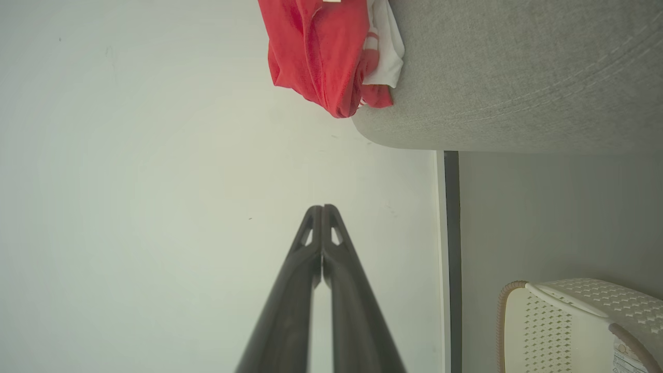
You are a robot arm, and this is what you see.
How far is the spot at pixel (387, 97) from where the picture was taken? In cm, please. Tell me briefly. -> Maybe 29.2 centimeters.
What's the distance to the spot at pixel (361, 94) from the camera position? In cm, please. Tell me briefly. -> 29.1 centimeters, roughly.
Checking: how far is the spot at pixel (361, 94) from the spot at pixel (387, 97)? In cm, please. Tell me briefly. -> About 3.0 centimeters apart.
